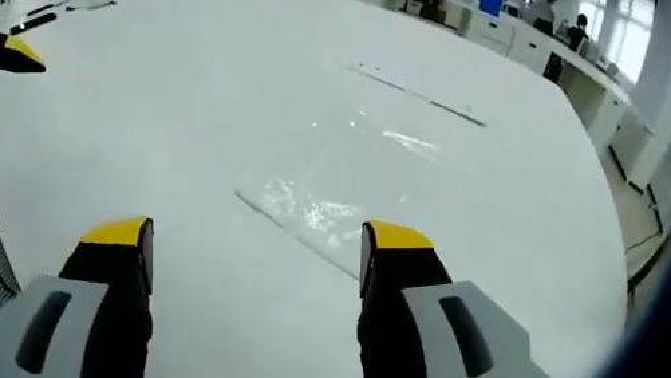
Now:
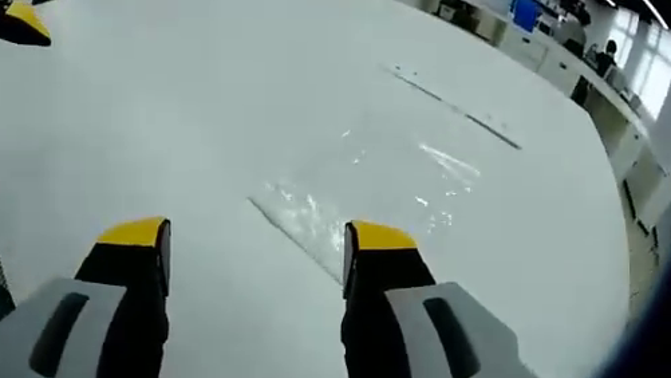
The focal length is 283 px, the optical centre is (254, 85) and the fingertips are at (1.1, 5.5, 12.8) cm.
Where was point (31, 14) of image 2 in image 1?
[24, 45]
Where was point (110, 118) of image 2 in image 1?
[100, 133]
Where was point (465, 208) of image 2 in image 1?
[439, 186]
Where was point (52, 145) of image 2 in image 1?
[49, 161]
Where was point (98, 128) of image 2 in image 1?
[90, 142]
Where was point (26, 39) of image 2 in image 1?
[22, 68]
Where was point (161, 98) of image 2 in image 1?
[145, 111]
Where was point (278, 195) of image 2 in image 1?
[259, 186]
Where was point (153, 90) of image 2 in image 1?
[137, 105]
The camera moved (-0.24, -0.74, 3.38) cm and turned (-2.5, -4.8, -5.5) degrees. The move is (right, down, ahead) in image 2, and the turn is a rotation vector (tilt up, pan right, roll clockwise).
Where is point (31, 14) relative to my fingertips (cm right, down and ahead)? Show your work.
In image 1: (24, 45)
Lens distortion: large, but it mostly cancels out here
Corrected for the turn = (24, 45) rotated by (2.5, 4.8, 5.5) degrees = (64, 15)
Disparity in x = 64 - 31 = 33 px
Pixels from centre = 64 - 254 = -190 px
Depth = (focal length * move right - pixels from centre * move ahead) / disparity = (283 * (-0.24) - (-190) * 3.38) / 33 = (-67.92 - (-642.2)) / 33 = 574.28 / 33 = 17.4 cm
Right of the camera ~ -18.4 cm
Down from the camera ~ -5.9 cm
Offset = (right, down, depth) - fingertips = (-18.4, -5.9, 17.4) - (1.1, 5.5, 12.8) = (-19.5, -11.4, 4.6) cm
Between the fingers? no
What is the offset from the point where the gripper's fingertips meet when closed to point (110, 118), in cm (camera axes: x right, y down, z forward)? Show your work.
In image 1: (100, 133)
Lens distortion: too large to triangulate
Estimated depth ~ 29.6 cm
Right of the camera ~ -16.6 cm
Down from the camera ~ 3.8 cm
Offset = (right, down, depth) - fingertips = (-16.6, 3.8, 29.6) - (1.1, 5.5, 12.8) = (-17.7, -1.7, 16.8) cm
Between the fingers? no
